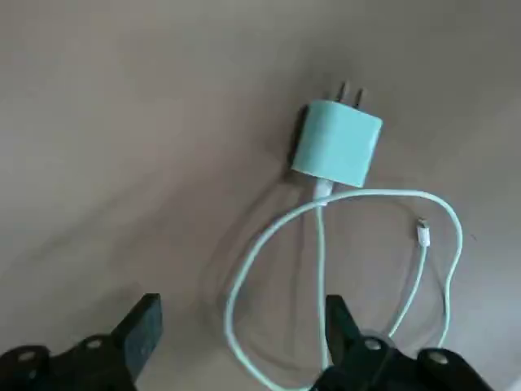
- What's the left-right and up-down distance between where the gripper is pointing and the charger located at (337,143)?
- I'd say 5.0 centimetres right and 7.9 centimetres up.
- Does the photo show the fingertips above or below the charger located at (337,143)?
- The fingertips appear below the charger located at (337,143) in the photo.
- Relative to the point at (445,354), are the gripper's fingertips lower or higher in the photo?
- The gripper's fingertips are higher in the photo.
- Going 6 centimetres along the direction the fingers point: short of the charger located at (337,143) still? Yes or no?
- No
